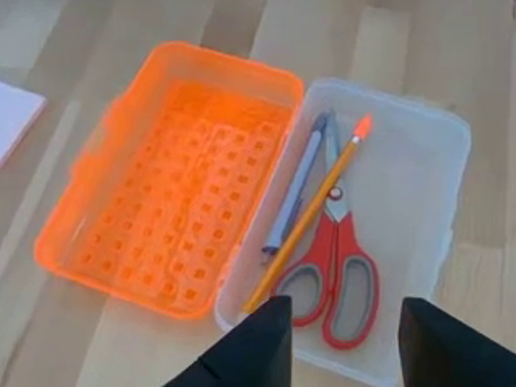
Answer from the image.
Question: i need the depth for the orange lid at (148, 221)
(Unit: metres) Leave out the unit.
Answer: 0.405

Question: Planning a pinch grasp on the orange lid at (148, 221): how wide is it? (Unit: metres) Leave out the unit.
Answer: 0.145

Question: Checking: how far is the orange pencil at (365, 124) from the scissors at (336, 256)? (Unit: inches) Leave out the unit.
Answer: 4.7

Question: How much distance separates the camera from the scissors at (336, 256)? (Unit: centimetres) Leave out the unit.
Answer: 39.0

